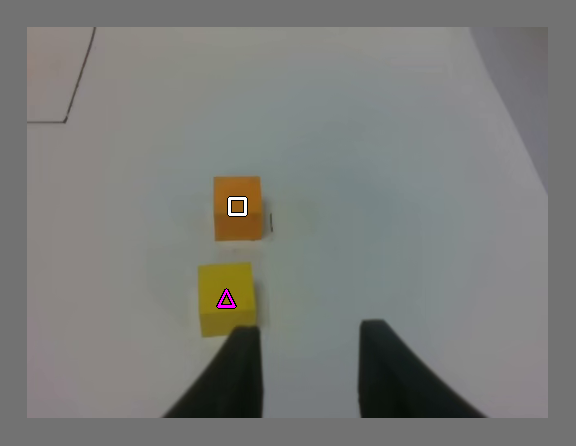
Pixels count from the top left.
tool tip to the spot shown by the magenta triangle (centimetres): 23.3
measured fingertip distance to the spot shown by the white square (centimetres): 28.2
